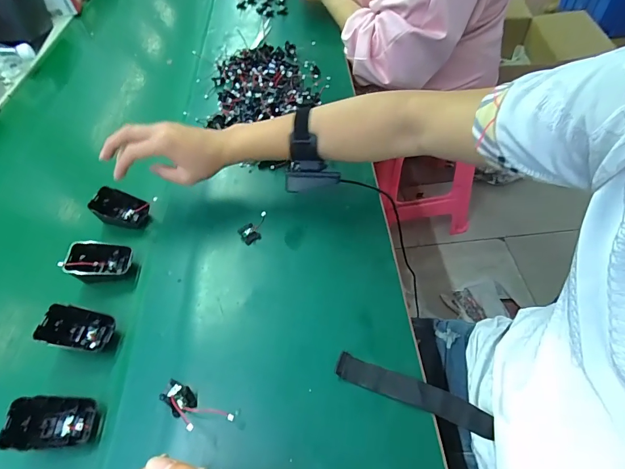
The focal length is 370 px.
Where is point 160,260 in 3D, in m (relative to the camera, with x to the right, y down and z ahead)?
(-0.192, 0.033, 0.463)

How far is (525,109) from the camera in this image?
0.982 feet

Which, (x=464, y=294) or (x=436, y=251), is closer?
(x=464, y=294)

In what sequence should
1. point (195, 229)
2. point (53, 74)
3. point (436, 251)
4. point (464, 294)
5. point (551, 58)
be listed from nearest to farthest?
point (195, 229), point (53, 74), point (464, 294), point (436, 251), point (551, 58)

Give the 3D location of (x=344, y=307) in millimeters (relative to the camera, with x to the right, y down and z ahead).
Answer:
(36, 81, 411)

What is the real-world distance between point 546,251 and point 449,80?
0.763 m

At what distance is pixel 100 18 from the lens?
1266 millimetres

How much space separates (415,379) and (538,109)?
260 mm

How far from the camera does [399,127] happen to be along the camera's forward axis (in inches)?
15.71

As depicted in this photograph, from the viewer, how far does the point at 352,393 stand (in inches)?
14.03

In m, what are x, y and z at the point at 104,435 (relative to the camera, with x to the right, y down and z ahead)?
(-0.203, 0.196, 0.356)

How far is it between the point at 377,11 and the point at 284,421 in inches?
28.22

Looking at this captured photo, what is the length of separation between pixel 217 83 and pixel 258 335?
0.527m

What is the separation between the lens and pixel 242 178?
1.843ft

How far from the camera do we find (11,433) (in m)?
0.319

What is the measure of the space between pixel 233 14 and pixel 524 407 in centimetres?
103.4

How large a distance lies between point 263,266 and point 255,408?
16.0 cm

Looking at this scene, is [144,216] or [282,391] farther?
[144,216]

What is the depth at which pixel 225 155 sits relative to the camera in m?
0.456

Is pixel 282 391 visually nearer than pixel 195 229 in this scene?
Yes

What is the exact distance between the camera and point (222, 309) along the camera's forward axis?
416 millimetres

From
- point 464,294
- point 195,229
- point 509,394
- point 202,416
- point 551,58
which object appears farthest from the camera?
point 551,58

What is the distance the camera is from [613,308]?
267mm
